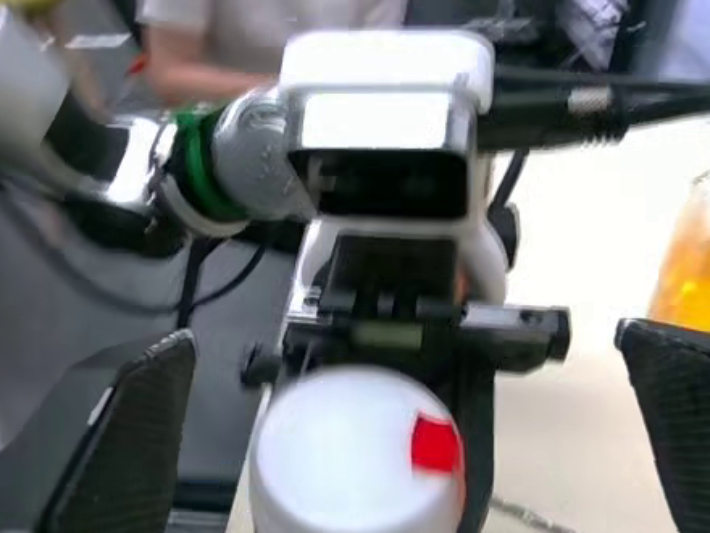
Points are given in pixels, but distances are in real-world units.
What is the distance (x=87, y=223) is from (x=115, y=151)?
0.040 meters

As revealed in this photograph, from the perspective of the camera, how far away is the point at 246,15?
1054mm

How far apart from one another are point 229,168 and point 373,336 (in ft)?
0.559

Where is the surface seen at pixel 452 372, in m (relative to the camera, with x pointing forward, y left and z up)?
(0.160, -0.025, -0.027)

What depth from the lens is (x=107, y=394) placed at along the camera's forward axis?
70 millimetres

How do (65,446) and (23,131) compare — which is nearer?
(65,446)

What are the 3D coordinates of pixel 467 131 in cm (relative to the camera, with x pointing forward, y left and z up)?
(14.0, -2.4, 2.9)

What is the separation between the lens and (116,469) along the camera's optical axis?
6.8 centimetres

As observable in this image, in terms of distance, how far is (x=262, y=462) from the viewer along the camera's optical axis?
0.333 ft

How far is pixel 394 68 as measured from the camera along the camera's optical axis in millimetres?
145

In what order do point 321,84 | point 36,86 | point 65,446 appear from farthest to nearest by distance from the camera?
point 36,86 → point 321,84 → point 65,446

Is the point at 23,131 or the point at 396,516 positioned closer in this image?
the point at 396,516

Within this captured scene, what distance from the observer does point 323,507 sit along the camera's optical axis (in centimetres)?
9.4

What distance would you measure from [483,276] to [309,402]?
0.309 feet

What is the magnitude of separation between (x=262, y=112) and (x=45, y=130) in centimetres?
10.7

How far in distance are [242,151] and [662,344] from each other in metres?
0.235

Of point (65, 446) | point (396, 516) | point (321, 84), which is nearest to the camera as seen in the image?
point (65, 446)

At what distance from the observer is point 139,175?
32.5 centimetres

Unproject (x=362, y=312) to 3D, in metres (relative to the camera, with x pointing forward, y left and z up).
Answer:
(0.161, -0.002, -0.012)

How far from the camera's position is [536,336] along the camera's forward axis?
16.1 centimetres

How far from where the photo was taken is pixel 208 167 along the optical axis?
1.016ft

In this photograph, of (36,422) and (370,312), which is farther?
(370,312)
